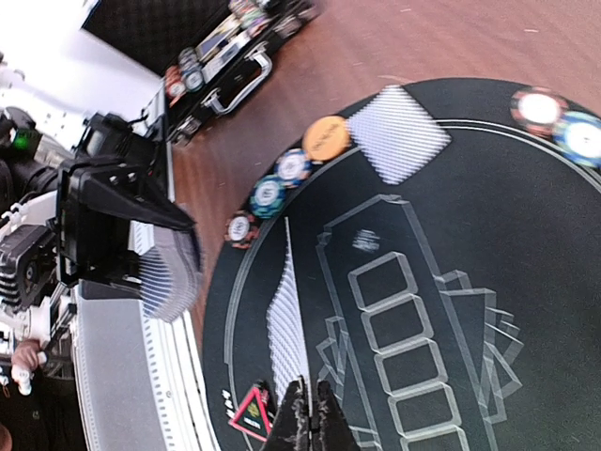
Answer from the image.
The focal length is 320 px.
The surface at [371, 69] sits 30.2 centimeters from the camera.
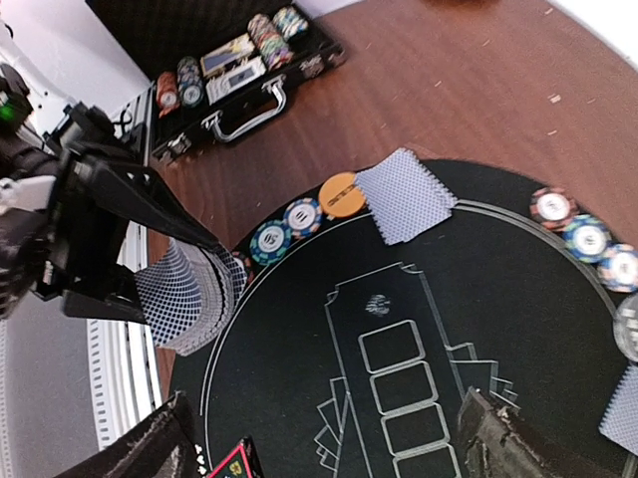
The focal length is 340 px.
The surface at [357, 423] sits 24.0 centimeters from the camera.
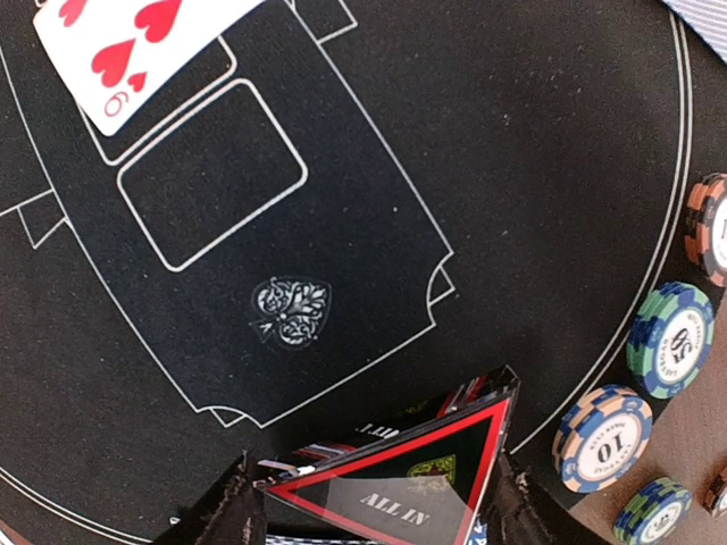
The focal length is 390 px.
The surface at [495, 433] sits 7.9 centimeters from the camera.
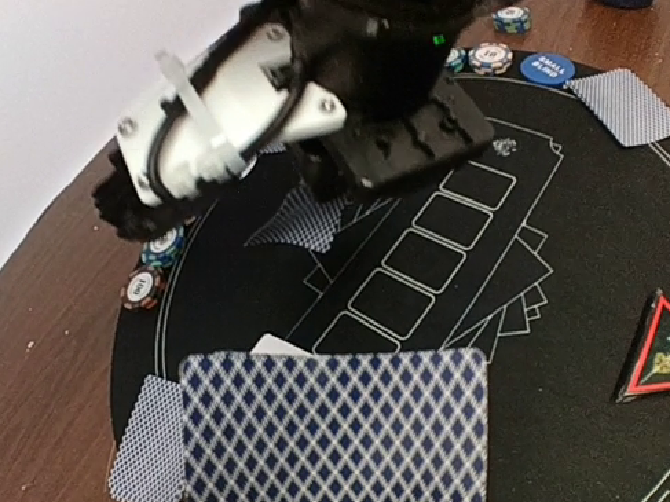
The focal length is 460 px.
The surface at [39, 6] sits 43.7 centimeters from the camera.
